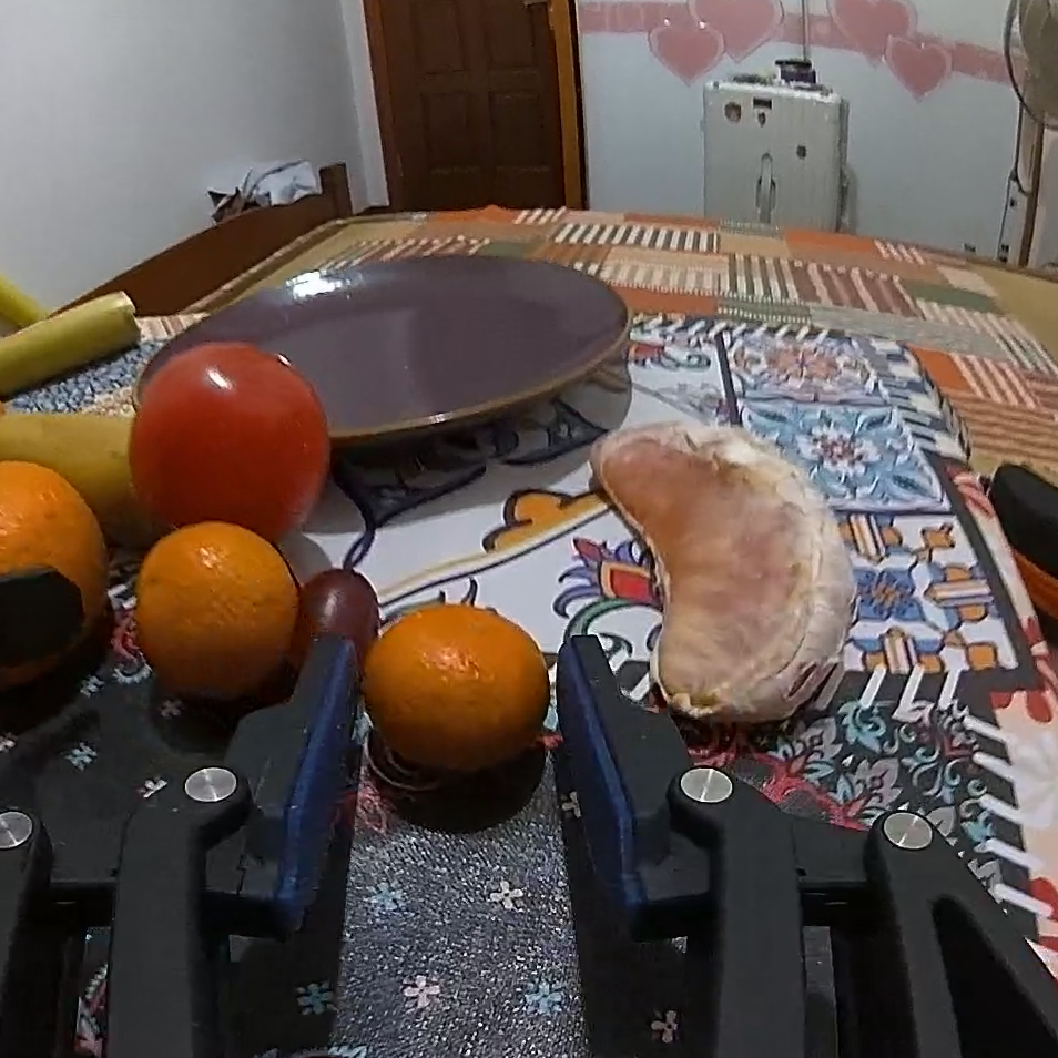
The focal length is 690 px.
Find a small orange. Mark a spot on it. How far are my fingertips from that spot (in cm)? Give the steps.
Where the fingertips would meet: pixel (456, 680), depth: about 12.9 cm
Small orange: pixel (455, 683), depth: about 11.2 cm
Ahead = object depth - fingertip depth = 11.2 - 12.9 = -1.7 cm
Right of the fingertips: about 0.0 cm
Down from the fingertips: about -0.4 cm
Straight-line distance = sqrt(ahead^2 + right^2 + down^2) = sqrt((-1.7)^2 + 0.0^2 + (-0.4)^2) = 1.7 cm
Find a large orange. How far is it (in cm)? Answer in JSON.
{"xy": [214, 588], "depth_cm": 12.6}
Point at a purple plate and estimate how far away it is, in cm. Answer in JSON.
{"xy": [424, 343], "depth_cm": 28.4}
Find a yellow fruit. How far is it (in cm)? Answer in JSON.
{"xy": [84, 448], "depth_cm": 18.0}
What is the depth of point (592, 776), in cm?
8.5
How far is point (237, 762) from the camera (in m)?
0.085
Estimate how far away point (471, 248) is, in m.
1.112
